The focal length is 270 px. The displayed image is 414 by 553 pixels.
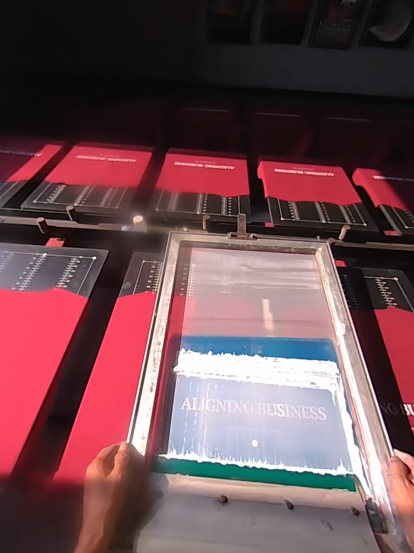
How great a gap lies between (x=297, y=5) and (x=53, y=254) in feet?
7.04

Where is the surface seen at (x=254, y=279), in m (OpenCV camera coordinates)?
(0.135, 0.009, 0.766)

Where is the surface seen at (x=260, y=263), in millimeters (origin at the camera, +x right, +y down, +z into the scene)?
(150, -36, 756)

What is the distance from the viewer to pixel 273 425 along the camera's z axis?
0.52 m

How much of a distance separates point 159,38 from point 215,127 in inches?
21.29

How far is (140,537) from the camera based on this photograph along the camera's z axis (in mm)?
386

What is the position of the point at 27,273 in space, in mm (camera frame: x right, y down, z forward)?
(-522, -11, 790)

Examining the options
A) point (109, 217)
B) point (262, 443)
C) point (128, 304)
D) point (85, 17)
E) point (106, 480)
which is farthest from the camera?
point (85, 17)

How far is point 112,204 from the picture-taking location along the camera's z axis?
105.0cm

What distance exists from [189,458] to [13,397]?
39.5 centimetres

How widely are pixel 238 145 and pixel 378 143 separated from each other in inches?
32.65

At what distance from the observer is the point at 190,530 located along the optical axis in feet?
1.31

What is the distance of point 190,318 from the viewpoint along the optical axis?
0.66 meters

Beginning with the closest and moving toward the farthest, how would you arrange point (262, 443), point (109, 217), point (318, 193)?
point (262, 443), point (109, 217), point (318, 193)

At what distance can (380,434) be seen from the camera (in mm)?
492

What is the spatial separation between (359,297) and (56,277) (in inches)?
34.55

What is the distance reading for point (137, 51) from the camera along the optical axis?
1.52m

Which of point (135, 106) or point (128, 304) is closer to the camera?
point (128, 304)

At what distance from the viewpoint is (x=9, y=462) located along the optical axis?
50.9cm

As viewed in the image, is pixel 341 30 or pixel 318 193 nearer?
pixel 318 193

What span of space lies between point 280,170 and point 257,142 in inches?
24.79

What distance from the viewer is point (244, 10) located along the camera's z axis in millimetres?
1732

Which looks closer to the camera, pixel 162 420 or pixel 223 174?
pixel 162 420
